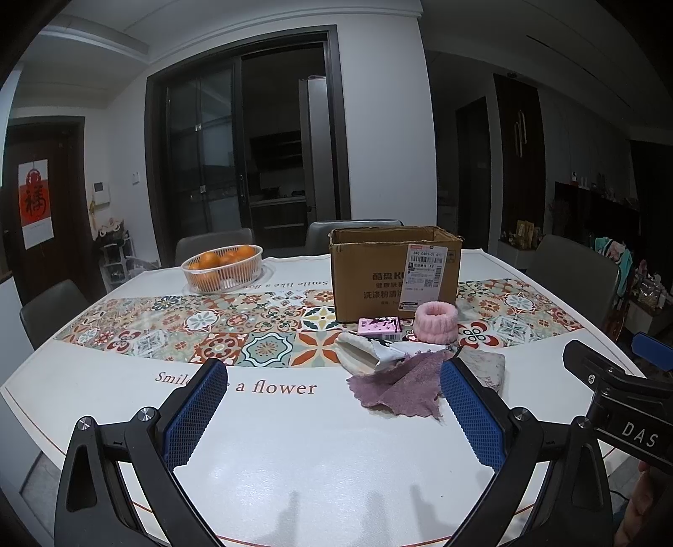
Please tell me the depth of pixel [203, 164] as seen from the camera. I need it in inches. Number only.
64.1
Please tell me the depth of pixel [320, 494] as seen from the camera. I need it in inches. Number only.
7.5
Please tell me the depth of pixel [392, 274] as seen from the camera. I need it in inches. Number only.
17.3
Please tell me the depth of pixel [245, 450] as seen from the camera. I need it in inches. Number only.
9.4
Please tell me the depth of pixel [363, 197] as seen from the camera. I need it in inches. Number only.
63.1
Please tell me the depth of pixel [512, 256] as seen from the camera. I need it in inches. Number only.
83.7
